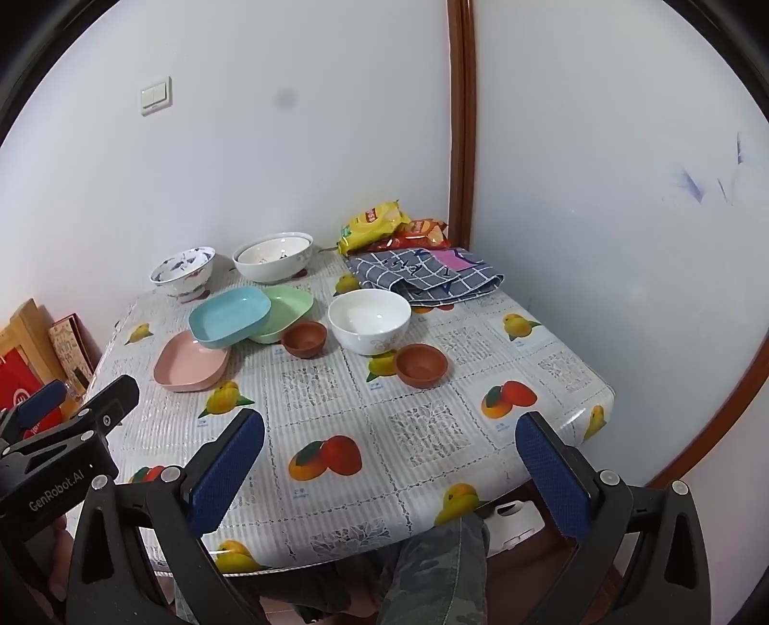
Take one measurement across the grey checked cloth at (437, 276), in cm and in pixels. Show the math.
Real span ≈ 29.0 cm
Edges: (358, 278), (503, 276)
Span in pixels = sqrt((503 - 358)^2 + (278 - 276)^2) = 145 px
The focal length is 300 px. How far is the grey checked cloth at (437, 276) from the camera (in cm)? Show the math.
Depth = focal length * real span / span in pixels = 300 * 29.0 / 145 = 60.0 cm
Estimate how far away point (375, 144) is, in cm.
67.9
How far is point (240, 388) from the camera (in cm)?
38.6
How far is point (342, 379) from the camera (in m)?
0.41
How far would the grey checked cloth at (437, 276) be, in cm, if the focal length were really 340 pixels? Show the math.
Depth = focal length * real span / span in pixels = 340 * 29.0 / 145 = 68.0 cm
